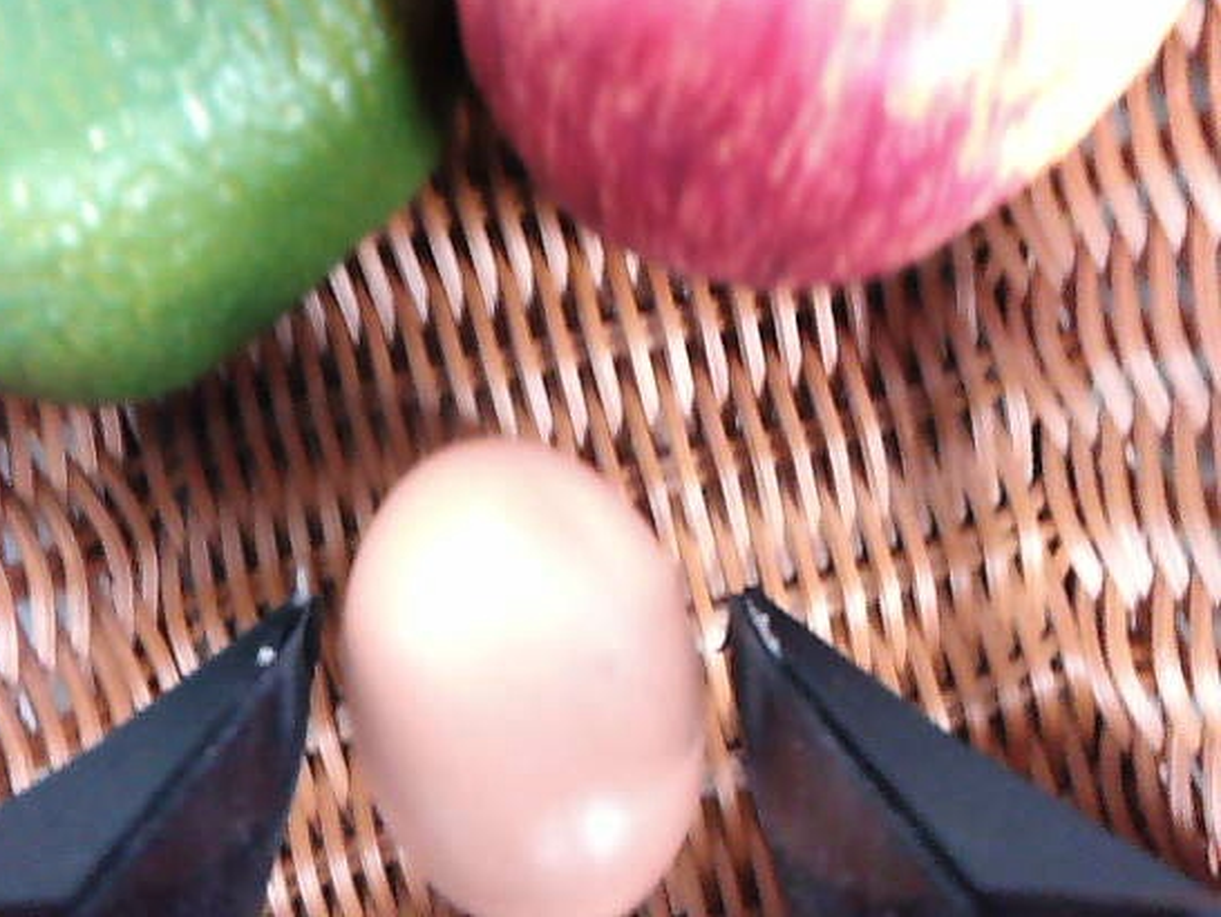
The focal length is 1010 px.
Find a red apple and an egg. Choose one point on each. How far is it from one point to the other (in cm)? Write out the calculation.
Red apple: pixel (781, 61), depth ≈ 7.9 cm
Egg: pixel (522, 669), depth ≈ 10.9 cm
Offset across the image ≈ 6.0 cm
Depth offset = 10.9 - 7.9 = 3.0 cm
Total distance = sqrt(offset across the image^2 + depth offset^2) = sqrt(6.0^2 + 3.0^2) = 6.7 cm
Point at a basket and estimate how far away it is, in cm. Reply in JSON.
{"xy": [956, 457], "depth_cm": 14.5}
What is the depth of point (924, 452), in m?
0.146
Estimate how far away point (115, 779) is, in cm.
8.3
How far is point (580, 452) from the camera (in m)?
0.149
